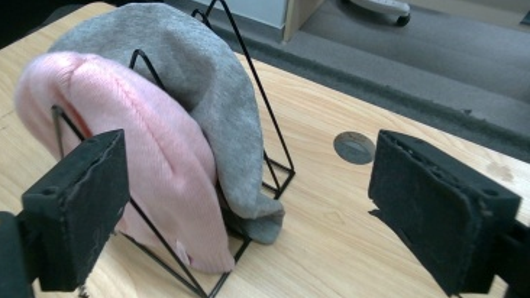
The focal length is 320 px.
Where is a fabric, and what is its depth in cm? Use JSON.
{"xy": [109, 100], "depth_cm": 16.5}
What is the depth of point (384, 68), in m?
1.383
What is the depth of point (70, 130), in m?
0.183
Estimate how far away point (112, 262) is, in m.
0.287
